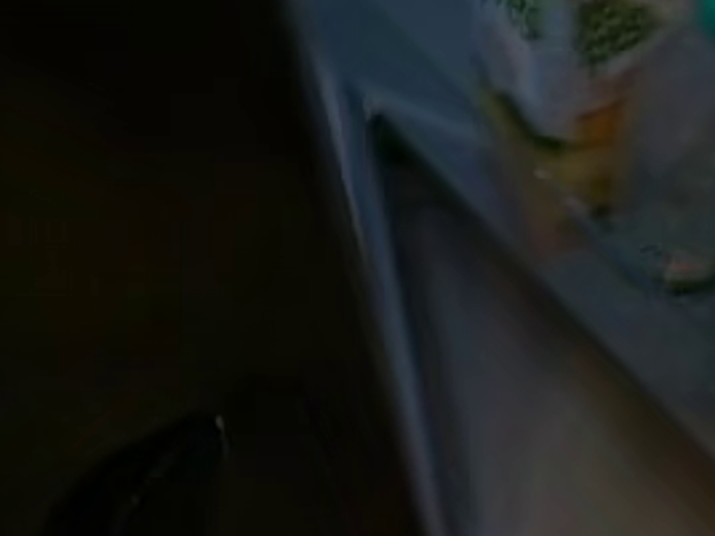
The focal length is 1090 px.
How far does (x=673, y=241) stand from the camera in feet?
1.28

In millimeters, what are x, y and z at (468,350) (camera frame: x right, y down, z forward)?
(78, 58, 774)

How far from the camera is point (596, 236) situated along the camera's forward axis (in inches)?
16.67

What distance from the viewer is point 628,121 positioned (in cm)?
35.9

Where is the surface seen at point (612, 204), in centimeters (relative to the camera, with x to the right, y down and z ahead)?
(9.3, -2.4, 39.9)

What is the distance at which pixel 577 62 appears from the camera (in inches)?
13.97

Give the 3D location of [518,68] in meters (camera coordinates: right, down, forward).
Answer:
(0.056, -0.070, 0.385)

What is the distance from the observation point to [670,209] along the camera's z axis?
0.38 meters

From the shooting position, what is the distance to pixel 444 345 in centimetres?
78.1

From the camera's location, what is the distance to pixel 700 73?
32.5 centimetres

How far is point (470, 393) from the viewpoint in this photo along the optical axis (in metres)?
0.76

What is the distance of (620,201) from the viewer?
15.53 inches
